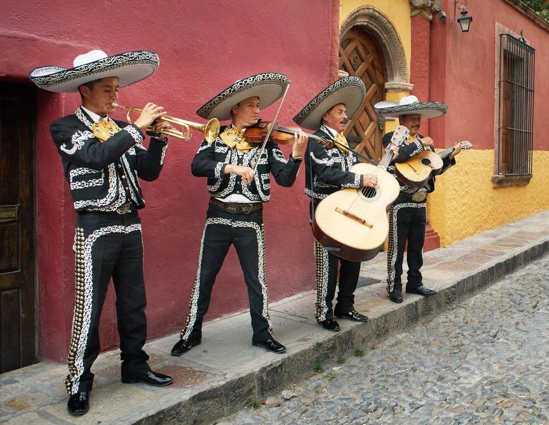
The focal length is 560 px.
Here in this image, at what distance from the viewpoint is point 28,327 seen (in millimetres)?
3689

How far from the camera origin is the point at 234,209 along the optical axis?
3771 millimetres

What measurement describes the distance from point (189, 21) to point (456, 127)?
5.25 m

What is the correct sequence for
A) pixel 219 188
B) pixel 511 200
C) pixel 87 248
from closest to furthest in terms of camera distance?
pixel 87 248 → pixel 219 188 → pixel 511 200

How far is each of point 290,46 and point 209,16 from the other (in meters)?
1.06

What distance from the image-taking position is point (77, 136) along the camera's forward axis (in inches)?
115

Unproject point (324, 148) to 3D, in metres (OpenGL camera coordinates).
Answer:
(0.37, 0.47, -4.19)

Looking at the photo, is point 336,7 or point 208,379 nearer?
point 208,379

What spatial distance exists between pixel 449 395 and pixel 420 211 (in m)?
2.10

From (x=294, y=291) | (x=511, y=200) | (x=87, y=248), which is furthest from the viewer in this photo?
(x=511, y=200)

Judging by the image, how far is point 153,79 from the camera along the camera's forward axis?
4055 mm

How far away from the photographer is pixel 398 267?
5.32 m

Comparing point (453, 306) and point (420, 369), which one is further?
point (453, 306)

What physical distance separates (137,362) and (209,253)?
0.87 meters

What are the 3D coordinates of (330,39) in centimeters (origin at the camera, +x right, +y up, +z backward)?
(57, 176, -577)

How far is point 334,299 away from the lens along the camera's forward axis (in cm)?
519

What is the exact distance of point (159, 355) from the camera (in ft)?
12.5

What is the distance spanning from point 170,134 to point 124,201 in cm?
45

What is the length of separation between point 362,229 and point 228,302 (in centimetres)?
150

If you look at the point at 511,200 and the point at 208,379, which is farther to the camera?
the point at 511,200

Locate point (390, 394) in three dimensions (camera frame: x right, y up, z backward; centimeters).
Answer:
(76, -118, -368)

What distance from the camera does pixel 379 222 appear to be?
390 cm

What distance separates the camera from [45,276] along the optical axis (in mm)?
3688
